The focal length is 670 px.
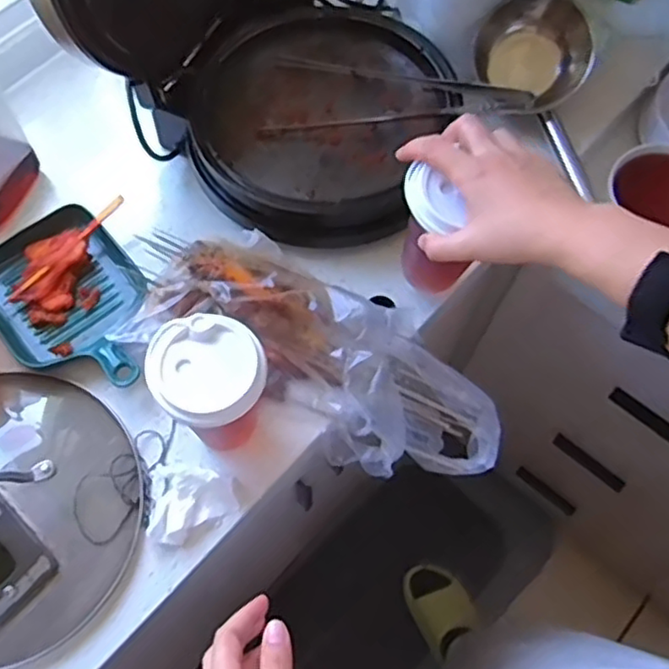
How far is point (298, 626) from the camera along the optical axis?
1275 mm

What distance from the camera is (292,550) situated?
131.6cm

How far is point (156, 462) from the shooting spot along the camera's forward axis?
0.600 meters

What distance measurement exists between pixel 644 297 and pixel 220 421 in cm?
29.5

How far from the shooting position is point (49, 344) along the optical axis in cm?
64.5

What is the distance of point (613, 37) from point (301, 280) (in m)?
0.519

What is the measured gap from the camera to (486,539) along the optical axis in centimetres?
138.0

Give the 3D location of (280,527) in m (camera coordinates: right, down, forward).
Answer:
(-0.109, 0.382, 1.317)

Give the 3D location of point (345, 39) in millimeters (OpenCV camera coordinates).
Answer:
(11, -339, 767)

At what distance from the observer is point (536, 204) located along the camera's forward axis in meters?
0.478

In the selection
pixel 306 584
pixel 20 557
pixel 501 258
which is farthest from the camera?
pixel 306 584

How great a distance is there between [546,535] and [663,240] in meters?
1.072

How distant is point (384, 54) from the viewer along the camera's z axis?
0.757 metres

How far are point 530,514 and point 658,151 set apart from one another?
2.765ft

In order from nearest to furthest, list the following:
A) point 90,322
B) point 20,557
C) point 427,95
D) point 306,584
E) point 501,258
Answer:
point 501,258, point 20,557, point 90,322, point 427,95, point 306,584

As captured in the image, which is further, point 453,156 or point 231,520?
point 231,520

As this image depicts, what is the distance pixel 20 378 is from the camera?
629 mm

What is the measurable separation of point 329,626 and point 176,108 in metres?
1.016

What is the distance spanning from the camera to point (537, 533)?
1.383m

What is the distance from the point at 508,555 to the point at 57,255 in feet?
3.545

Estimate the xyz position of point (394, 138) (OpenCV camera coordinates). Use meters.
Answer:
(0.062, -0.208, 0.712)

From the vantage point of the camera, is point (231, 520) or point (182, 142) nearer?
point (231, 520)

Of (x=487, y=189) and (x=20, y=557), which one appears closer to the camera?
(x=487, y=189)
